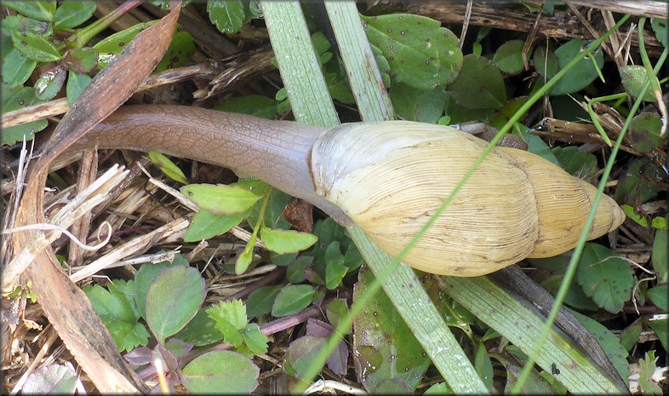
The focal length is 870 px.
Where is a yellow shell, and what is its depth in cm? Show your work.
Pixel: (477, 213)
Endpoints: (313, 164), (614, 228)
Size in the image = √((614 − 313)² + (228 − 164)²) = 308 px
Physical size ≈ 4.7 cm
Depth = focal length × physical size ÷ size in the image = 870 × 4.7 ÷ 308 = 13.3 cm
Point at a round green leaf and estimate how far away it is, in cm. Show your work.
Pixel: (220, 198)
Endpoints: (181, 192), (257, 201)
Size in the image = √((257 − 181)² + (201 − 192)²) = 77 px
Physical size ≈ 1.3 cm
Depth = focal length × physical size ÷ size in the image = 870 × 1.3 ÷ 77 = 14.7 cm
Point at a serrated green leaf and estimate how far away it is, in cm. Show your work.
Pixel: (415, 48)
Endpoints: (361, 15), (457, 74)
Size in the image = √((457 − 361)² + (74 − 15)²) = 113 px
Physical size ≈ 2.0 cm
Depth = focal length × physical size ÷ size in the image = 870 × 2.0 ÷ 113 = 15.4 cm
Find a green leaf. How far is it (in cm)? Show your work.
Pixel: (384, 341)
Endpoints: (358, 272), (410, 388)
Size in the image = √((410 − 358)² + (388 − 272)²) = 127 px
Physical size ≈ 2.2 cm
Depth = focal length × physical size ÷ size in the image = 870 × 2.2 ÷ 127 = 15.1 cm
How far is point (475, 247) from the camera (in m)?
0.13
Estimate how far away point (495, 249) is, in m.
0.13
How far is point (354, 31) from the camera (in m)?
0.15
